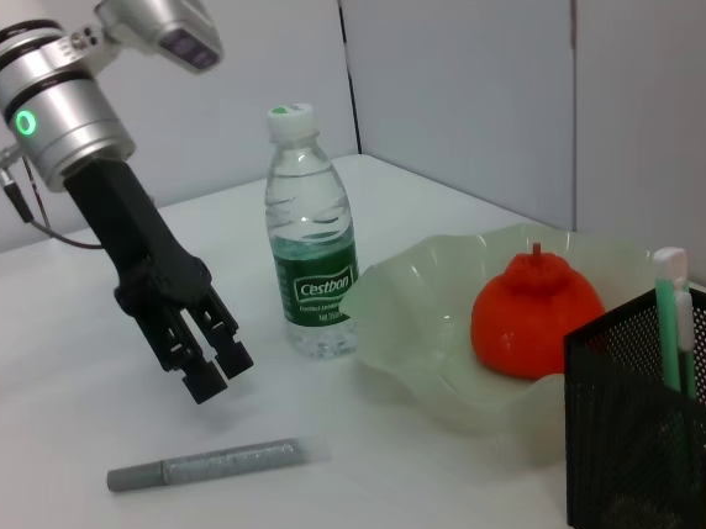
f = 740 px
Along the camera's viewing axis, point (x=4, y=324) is 66.7 centimeters out.
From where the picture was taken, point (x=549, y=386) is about 38.5 centimeters away.
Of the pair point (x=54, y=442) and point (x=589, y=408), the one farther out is point (x=54, y=442).
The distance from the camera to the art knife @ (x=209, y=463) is 43.6 centimeters.
